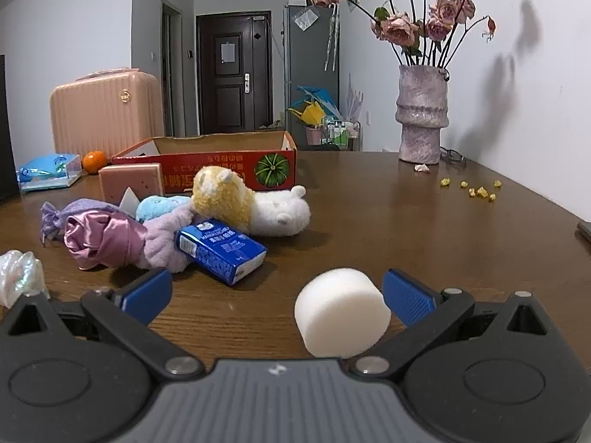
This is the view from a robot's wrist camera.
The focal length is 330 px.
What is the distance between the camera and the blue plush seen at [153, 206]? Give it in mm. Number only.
377
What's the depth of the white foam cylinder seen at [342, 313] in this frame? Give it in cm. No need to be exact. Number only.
18
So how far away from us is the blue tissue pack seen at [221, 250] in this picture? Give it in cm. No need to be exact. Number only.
29
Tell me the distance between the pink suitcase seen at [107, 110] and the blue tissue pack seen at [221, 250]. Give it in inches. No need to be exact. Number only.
24
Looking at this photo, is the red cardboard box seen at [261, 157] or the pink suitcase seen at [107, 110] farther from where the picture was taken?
pink suitcase
